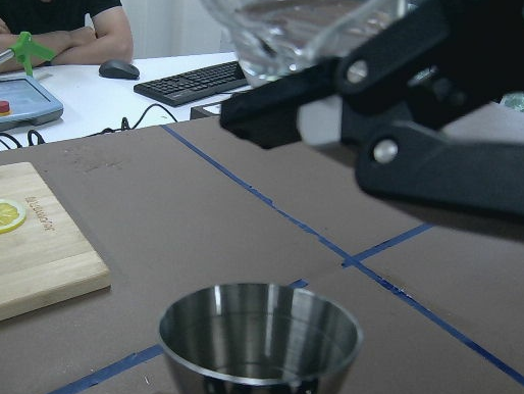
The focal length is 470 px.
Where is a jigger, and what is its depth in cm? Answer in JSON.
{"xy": [260, 353], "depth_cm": 15.8}
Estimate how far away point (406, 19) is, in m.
0.095
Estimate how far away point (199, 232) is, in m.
0.521
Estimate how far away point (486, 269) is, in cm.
52.0
